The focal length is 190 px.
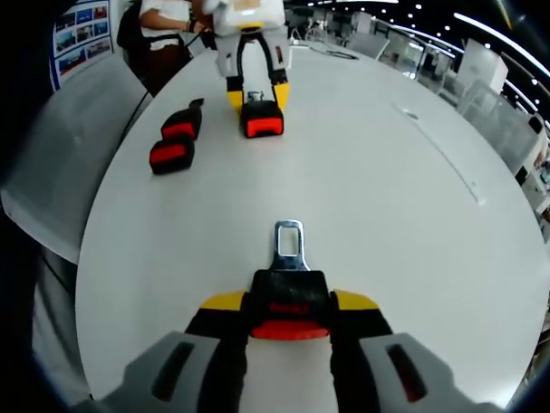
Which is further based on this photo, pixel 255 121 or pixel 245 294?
pixel 255 121

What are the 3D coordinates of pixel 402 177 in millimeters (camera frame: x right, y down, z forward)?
(161, -36, 201)

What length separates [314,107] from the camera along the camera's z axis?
294mm

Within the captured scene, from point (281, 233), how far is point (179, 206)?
4.02 inches

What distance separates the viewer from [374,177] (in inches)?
7.79

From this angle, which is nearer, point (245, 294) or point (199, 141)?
point (245, 294)

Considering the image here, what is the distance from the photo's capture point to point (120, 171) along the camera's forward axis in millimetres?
206

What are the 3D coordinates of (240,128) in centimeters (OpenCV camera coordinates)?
(-4.9, -10.9, 24.9)

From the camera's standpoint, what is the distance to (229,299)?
0.093 meters

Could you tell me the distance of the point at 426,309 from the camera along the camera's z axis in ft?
0.365

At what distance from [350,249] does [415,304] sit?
83 millimetres

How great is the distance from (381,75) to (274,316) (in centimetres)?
87.4

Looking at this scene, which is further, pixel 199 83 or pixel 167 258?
pixel 199 83

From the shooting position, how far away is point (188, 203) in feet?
0.572

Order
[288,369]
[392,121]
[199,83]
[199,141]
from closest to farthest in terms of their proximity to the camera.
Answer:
1. [288,369]
2. [199,141]
3. [392,121]
4. [199,83]

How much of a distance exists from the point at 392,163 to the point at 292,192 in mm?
150

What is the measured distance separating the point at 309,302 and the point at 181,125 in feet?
0.782

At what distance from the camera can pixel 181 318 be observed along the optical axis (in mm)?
114

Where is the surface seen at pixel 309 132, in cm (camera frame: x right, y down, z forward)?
(4.6, -10.1, 24.4)

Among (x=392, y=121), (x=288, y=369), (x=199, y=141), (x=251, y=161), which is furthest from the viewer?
(x=392, y=121)

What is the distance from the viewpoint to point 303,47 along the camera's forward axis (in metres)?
0.827

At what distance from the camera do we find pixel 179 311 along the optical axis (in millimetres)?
117

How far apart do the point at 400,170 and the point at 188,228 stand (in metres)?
0.256
